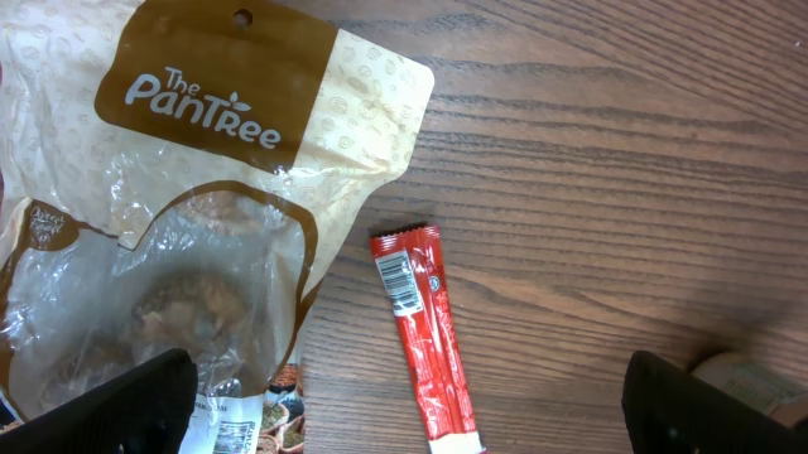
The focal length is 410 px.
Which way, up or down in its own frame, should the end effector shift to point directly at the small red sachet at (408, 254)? down
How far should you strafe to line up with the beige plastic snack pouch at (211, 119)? 69 millimetres left
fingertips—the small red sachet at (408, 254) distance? 105 millimetres
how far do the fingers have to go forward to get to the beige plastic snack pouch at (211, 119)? 79 millimetres
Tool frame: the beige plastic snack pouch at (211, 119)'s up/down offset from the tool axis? 42 millimetres up
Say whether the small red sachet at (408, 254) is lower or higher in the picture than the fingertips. higher
